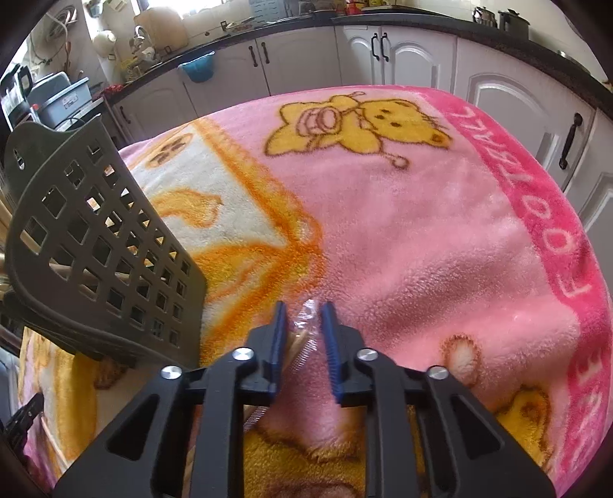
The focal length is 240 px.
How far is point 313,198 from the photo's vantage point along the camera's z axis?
0.173 metres

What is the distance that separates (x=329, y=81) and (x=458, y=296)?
1.355 m

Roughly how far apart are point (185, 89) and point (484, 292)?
4.439 ft

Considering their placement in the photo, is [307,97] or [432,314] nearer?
[432,314]

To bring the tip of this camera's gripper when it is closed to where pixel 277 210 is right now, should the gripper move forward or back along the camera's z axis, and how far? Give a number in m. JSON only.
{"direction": "forward", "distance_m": 0.042}

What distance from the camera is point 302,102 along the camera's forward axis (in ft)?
0.999

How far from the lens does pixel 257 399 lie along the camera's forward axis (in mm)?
67

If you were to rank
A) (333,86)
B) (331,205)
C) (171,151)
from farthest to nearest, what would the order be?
1. (333,86)
2. (171,151)
3. (331,205)

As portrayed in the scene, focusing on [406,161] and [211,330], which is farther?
[406,161]

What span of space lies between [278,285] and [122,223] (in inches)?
3.58

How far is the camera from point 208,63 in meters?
0.754

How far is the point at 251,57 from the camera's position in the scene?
0.850m

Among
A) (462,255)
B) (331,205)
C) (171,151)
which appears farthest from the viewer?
(171,151)

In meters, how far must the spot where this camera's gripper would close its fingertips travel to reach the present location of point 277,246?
0.050

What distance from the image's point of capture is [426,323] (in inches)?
4.15

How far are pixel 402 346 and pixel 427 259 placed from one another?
5.3 centimetres

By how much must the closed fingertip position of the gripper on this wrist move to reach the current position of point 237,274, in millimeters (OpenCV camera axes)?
(-44, -22, 16)

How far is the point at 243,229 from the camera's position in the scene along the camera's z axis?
0.547 ft

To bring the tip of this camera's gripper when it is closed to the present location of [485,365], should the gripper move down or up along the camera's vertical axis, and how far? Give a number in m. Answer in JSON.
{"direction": "down", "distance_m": 0.017}

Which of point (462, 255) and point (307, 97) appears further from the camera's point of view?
point (307, 97)

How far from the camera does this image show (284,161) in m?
0.208

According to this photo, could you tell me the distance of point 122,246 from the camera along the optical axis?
0.251 ft

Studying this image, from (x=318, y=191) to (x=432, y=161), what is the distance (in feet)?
0.366

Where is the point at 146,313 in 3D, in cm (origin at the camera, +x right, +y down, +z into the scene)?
(-7.0, 2.7, 8.5)

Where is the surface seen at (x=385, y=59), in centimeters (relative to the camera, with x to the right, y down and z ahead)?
(30.8, -73.1, 63.0)

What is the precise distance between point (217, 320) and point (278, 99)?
1.180ft

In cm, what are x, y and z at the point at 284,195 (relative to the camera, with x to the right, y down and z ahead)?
(-1.5, -4.4, 18.0)
